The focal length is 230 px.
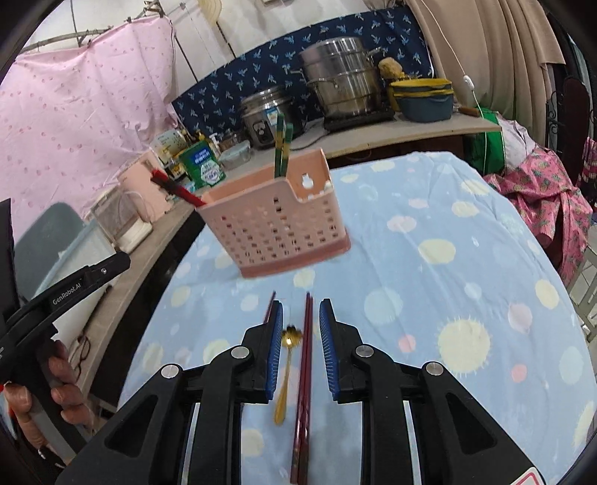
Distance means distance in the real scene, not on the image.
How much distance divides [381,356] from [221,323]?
0.299 meters

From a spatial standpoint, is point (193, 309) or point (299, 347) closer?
point (299, 347)

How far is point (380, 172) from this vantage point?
1.617ft

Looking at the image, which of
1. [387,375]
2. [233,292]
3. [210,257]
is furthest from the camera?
[210,257]

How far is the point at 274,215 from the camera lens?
29.4cm

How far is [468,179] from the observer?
14.30 inches

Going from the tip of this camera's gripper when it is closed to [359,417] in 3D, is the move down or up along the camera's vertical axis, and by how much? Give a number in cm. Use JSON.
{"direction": "down", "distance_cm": 12.0}

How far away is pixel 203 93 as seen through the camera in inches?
39.90

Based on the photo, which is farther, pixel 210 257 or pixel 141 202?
pixel 141 202

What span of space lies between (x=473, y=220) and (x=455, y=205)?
0.050m

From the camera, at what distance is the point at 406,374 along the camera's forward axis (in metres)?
0.067

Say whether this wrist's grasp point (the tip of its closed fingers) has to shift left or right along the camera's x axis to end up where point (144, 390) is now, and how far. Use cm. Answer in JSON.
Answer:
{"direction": "left", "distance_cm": 5.0}

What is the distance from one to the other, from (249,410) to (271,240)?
0.736 ft

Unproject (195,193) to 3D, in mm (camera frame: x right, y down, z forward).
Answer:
(-384, -212, 770)

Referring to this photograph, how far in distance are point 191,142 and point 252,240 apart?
3.626 feet

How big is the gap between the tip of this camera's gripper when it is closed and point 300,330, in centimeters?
14.7

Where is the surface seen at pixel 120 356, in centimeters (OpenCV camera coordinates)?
(-61.2, 36.1, 54.8)

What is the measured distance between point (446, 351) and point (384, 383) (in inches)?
7.30

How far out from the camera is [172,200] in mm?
818

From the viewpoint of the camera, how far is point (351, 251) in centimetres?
33.9

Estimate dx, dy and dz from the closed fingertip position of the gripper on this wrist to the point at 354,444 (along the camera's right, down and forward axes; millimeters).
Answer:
(49, 141, 23)

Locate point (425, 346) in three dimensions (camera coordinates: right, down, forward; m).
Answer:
(0.128, 0.098, 0.198)

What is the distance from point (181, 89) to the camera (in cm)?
105.1

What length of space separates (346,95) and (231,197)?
0.690m

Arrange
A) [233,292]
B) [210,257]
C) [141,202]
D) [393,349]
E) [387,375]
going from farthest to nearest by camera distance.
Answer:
[141,202] → [210,257] → [233,292] → [393,349] → [387,375]

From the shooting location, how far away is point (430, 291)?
0.787ft

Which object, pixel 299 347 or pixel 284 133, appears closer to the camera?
pixel 284 133
